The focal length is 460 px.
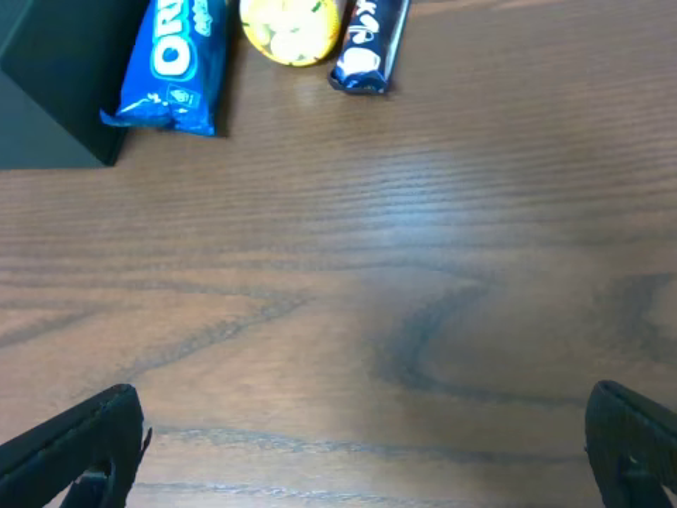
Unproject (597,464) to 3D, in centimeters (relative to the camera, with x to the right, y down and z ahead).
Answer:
(5.2, 4.2, 8.9)

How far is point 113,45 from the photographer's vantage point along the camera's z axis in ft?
0.866

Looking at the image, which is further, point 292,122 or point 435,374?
point 292,122

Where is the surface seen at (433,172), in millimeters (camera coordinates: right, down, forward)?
(49, -42, 233)

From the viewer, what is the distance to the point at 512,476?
0.557 ft

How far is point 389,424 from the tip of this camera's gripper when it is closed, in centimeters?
9.9

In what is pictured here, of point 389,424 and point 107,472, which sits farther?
point 389,424

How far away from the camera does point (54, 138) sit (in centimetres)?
24.7

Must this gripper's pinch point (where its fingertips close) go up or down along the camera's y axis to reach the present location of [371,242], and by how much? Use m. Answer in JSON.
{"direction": "up", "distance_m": 0.040}

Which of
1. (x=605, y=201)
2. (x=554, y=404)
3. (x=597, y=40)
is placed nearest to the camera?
(x=554, y=404)

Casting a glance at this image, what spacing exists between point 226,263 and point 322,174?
0.068 metres

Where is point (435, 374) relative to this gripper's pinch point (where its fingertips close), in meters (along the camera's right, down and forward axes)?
(0.037, 0.016, 0.096)

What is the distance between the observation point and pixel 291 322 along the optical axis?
21.3 cm

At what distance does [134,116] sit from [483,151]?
7.39 inches

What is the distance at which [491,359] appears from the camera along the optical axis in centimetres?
18.9

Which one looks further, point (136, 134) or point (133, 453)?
point (136, 134)

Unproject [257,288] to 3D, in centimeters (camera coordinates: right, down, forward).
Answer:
(-3.9, 1.7, 22.4)

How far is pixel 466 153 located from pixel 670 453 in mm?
187

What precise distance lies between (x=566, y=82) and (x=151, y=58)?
229mm

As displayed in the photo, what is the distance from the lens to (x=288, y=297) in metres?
0.219

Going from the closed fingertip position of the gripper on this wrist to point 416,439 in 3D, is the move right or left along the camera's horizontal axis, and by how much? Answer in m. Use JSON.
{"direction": "right", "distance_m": 0.028}

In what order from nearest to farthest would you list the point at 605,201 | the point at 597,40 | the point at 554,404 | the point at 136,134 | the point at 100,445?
the point at 100,445 < the point at 554,404 < the point at 605,201 < the point at 597,40 < the point at 136,134

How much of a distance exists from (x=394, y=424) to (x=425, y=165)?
0.418ft

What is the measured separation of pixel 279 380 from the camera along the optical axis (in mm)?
203

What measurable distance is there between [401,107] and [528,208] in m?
0.091

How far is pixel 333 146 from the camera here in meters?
0.253

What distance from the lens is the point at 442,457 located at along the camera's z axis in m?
0.177
